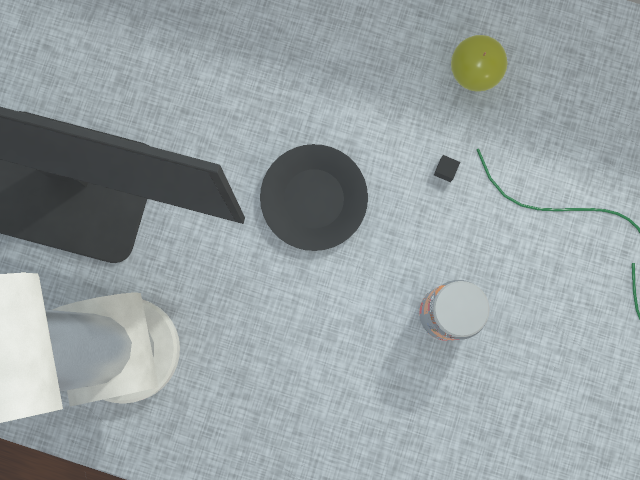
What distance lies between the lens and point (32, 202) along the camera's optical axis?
1.267m

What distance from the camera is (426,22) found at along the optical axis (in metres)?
1.314

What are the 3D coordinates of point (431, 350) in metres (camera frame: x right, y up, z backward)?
(0.150, -0.149, -1.259)

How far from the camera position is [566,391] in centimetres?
125.5

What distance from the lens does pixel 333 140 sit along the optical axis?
1292 mm

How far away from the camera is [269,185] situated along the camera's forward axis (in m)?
1.269

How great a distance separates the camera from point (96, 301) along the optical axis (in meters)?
1.070

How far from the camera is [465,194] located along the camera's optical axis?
128.5 centimetres

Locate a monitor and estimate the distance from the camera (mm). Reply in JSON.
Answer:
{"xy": [88, 206], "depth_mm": 1267}

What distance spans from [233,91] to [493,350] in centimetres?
50.3

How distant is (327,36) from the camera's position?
1.310 m

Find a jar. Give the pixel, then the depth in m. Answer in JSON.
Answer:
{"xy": [454, 311], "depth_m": 1.134}

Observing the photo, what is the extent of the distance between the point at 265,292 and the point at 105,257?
0.723 ft

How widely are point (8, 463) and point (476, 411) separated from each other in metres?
1.241

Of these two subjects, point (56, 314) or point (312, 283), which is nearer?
point (56, 314)

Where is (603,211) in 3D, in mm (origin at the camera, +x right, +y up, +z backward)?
(389, 39, -1282)

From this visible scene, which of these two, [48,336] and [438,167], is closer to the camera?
[48,336]

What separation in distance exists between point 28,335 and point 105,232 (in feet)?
1.713

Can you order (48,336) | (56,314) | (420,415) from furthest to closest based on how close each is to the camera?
(420,415)
(56,314)
(48,336)
